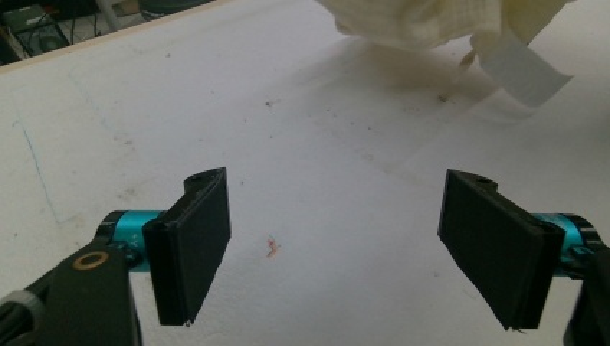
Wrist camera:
the speckled white tabletop near [301, 144] depth estimate ... 23 cm
the cream cloth near [425, 22] z-depth ... 22 cm
depth reading for the spot at [217, 33] ... 37 cm
3D distance between the speckled white tabletop near [301, 144] and the cream cloth near [425, 22] ... 12 cm
3D distance between the spot at [439, 56] and the spot at [544, 117] ... 11 cm
